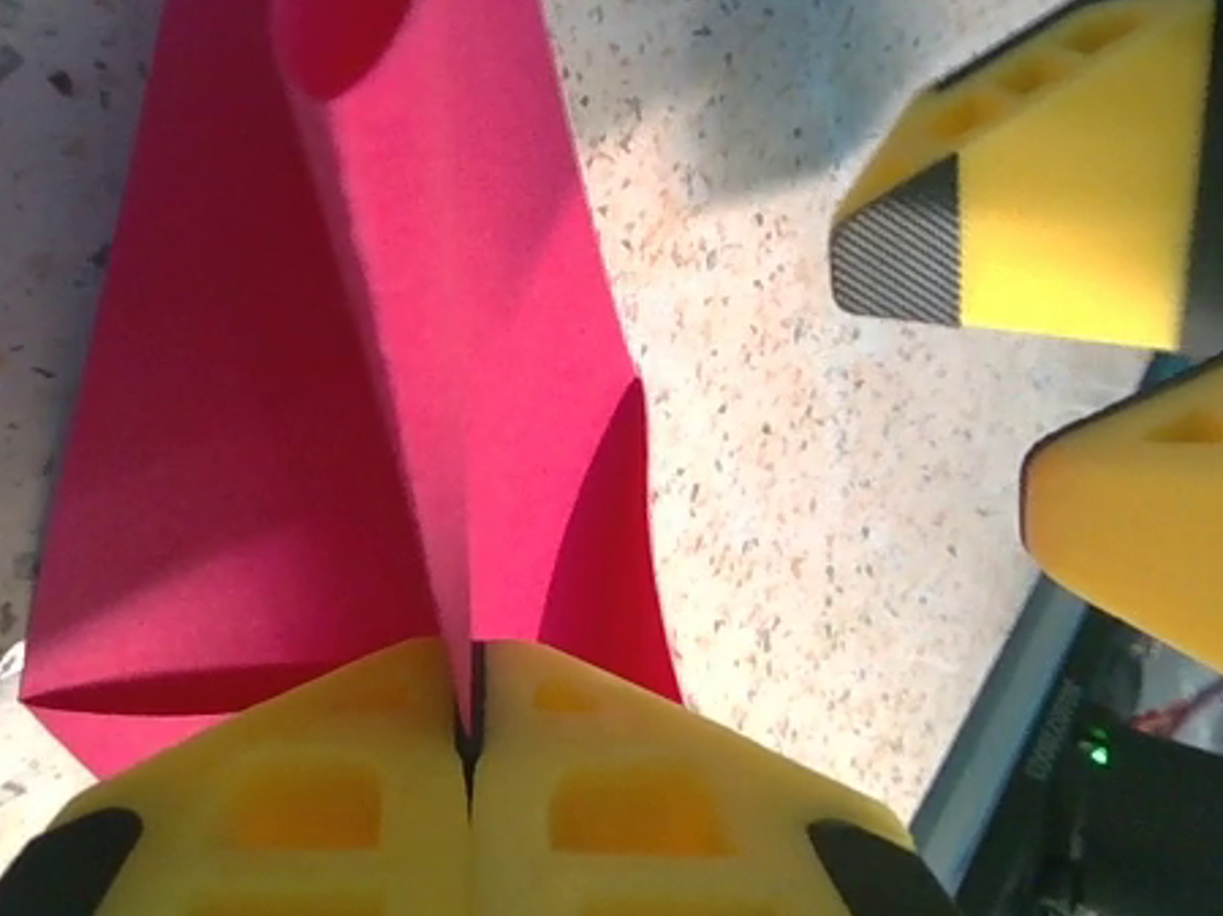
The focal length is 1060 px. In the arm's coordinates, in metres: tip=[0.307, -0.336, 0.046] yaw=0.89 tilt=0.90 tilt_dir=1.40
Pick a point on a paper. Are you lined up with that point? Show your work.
Paper: pixel (360, 422)
Spot straight below the gripper: (258, 610)
Gap right in the picture ~ 0.012 m
Gap up in the picture ~ 0.020 m
Picture right, in the arm's axes = (cos(yaw), sin(yaw)) = (cos(0.89), sin(0.89)) = (0.629, 0.777)
Picture up, in the arm's axes = (-sin(yaw), cos(yaw)) = (-0.777, 0.629)
Move = gap right * picture right + gap up * picture up = 0.012 * (0.629, 0.777) + 0.020 * (-0.777, 0.629) = (-0.008, 0.022) m
Goal = tip + move = (0.307, -0.336) + (-0.008, 0.022) = (0.299, -0.314) m
Length of the move = sqrt((-0.008)**2 + 0.022**2) = 0.023 m
Lined up (within 0.02 m)? 0.023 >= 0.02, so no
